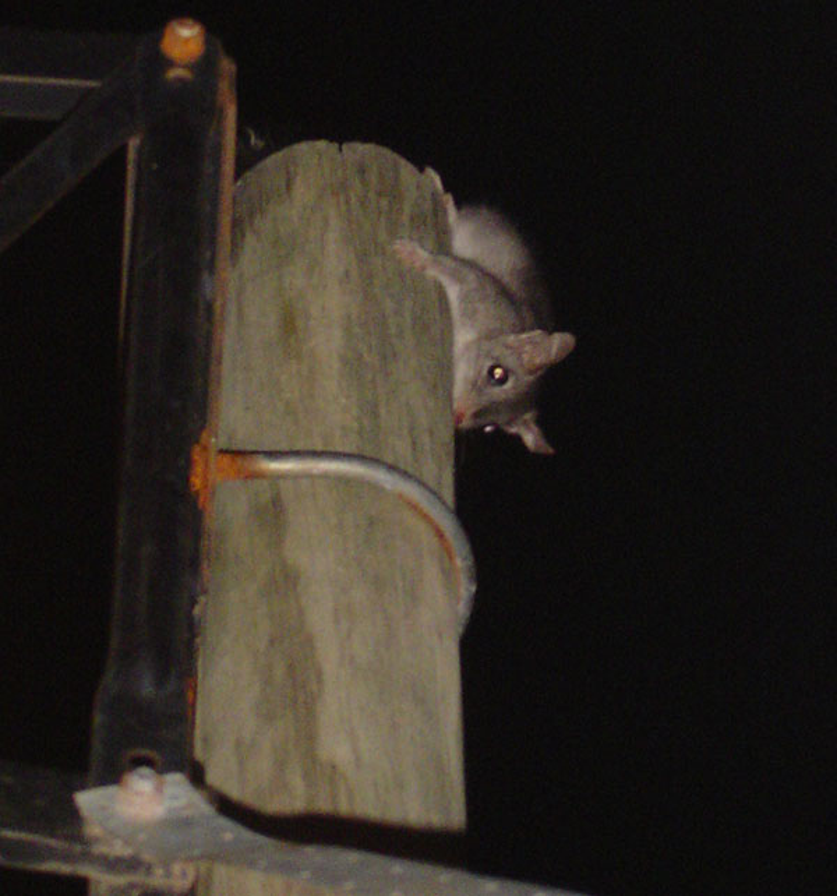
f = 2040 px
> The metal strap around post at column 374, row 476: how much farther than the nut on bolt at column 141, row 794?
9.4 inches
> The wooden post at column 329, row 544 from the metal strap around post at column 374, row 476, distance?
1.6 inches
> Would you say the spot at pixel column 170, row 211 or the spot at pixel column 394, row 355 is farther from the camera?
The spot at pixel column 394, row 355
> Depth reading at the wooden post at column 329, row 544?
39.5 inches
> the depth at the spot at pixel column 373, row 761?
37.7 inches
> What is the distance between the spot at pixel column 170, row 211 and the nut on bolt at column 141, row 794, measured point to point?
10.0 inches
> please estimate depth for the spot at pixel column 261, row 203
44.7 inches
